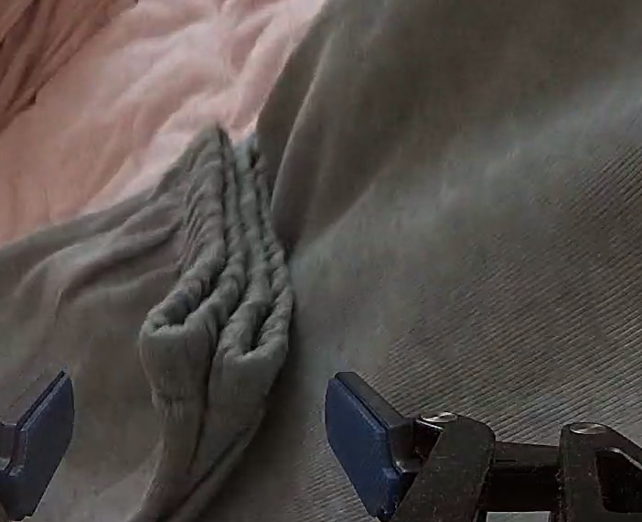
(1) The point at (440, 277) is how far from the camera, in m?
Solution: ~0.181 meters
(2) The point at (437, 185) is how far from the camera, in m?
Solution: ~0.196 meters
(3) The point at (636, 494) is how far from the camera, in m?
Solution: ~0.081 meters
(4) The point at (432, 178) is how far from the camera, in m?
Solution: ~0.198 meters
